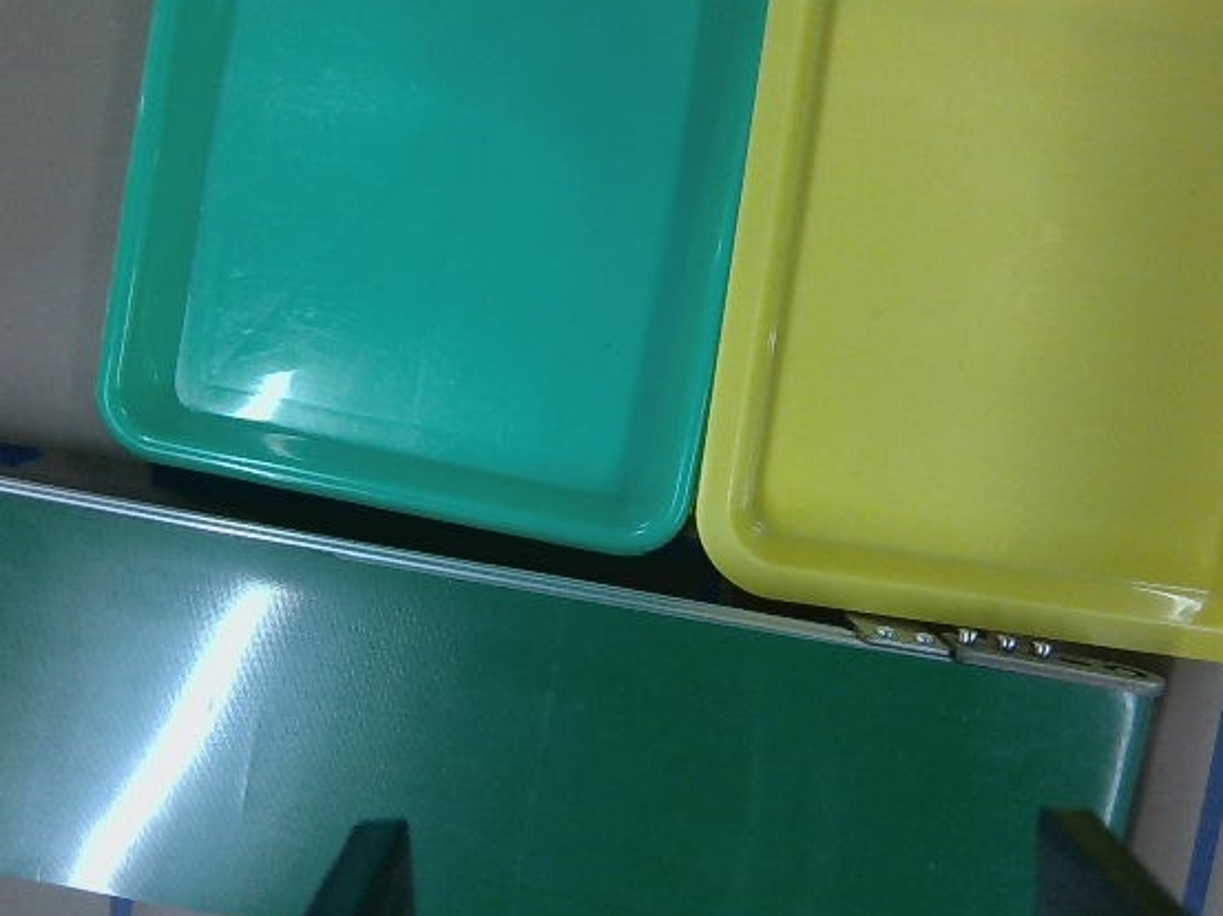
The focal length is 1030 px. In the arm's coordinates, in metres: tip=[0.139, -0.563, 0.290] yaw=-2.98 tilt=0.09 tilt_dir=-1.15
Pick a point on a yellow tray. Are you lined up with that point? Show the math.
Yellow tray: at (1031, 368)
Spot straight below the gripper: (690, 606)
Error right in the picture ≈ 0.148 m
Error up in the picture ≈ 0.089 m
Picture right, in the arm's axes = (cos(yaw), sin(yaw)) = (cos(-2.98), sin(-2.98)) = (-0.987, -0.161)
Picture up, in the arm's axes = (-sin(yaw), cos(yaw)) = (0.161, -0.987)
Move = error right × picture right + error up × picture up = 0.148 × (-0.987, -0.161) + 0.089 × (0.161, -0.987) = (-0.132, -0.112) m
New position = tip + move = (0.139, -0.563) + (-0.132, -0.112) = (0.007, -0.675) m
Length of the move = √((-0.132)² + (-0.112)²) = 0.173 m
Lined up (within 0.02 m)? 0.173 ≥ 0.02, so no
